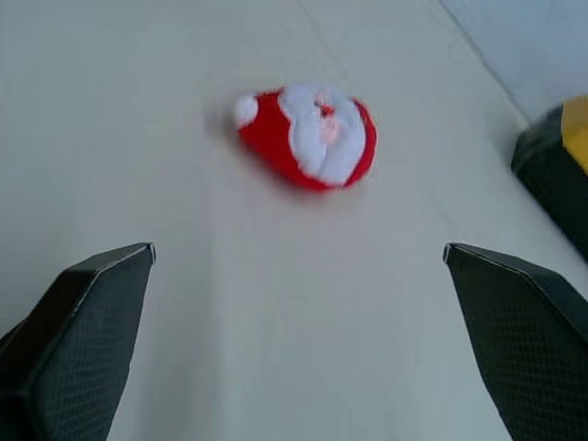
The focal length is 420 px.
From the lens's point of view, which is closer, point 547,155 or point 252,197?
point 252,197

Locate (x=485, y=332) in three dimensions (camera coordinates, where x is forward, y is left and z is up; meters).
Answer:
(0.087, -0.039, -0.023)

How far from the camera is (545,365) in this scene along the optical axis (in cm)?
6.9

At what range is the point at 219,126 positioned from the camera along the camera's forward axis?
0.738 ft

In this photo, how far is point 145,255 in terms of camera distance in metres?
0.095

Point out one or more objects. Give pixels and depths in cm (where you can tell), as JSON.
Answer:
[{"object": "box", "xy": [574, 187]}, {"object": "Santa", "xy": [308, 136], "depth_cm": 21.4}]

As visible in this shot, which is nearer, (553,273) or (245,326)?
(553,273)

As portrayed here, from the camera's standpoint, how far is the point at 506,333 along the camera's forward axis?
0.079m

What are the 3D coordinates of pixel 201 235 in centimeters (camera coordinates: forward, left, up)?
(18.5, 4.2, -0.7)

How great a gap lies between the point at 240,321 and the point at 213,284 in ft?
0.063

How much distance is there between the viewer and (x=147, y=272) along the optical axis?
0.097 m

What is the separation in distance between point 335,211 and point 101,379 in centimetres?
18.9

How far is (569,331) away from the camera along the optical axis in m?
0.062

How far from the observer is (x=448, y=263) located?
0.104 meters

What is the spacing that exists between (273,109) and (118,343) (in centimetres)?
15.8

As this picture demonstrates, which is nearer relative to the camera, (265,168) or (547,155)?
(265,168)

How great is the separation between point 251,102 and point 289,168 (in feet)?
0.126

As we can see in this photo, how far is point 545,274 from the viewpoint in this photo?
0.072 meters
